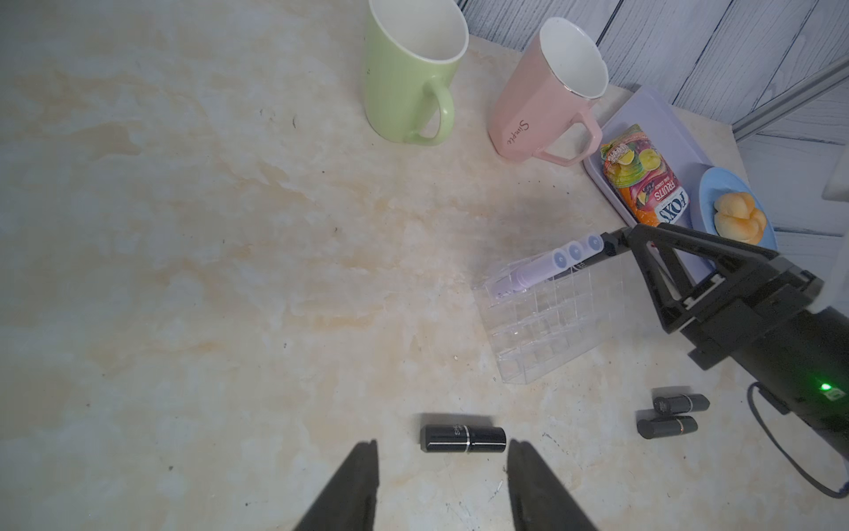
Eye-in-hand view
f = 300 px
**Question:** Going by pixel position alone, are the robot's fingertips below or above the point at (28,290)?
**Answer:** Below

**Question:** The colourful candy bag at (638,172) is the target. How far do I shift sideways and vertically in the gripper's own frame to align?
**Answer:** 26.9 cm to the right / 3.1 cm up

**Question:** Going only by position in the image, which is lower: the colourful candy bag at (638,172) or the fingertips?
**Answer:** The fingertips

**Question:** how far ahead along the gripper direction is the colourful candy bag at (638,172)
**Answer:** ~34.8 cm

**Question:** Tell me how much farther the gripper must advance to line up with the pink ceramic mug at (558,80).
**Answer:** ~24.1 cm

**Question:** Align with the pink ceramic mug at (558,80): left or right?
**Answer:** Right

